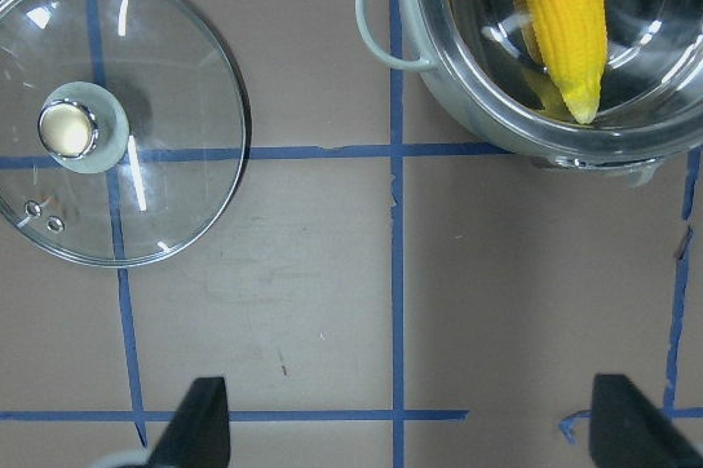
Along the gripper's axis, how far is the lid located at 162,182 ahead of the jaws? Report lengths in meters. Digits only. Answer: 0.351
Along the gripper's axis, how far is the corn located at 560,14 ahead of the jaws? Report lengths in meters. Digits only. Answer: 0.255
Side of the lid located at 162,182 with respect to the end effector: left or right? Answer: left
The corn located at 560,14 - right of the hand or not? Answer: Yes
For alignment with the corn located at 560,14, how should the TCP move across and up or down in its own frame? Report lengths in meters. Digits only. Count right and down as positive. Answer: [0.105, -0.134]
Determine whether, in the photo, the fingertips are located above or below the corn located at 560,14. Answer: Below
